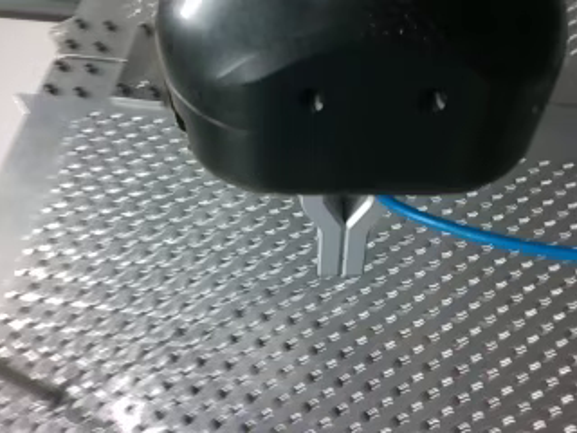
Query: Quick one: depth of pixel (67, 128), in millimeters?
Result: roughly 505 mm
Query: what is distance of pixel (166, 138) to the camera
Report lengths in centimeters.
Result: roughly 49.5 cm
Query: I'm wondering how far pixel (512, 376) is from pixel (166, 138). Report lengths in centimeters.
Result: roughly 34.2 cm
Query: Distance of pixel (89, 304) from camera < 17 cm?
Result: no
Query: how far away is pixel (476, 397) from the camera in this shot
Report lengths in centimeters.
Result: roughly 36.7 cm
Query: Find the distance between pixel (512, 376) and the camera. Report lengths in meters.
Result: roughly 0.374 m
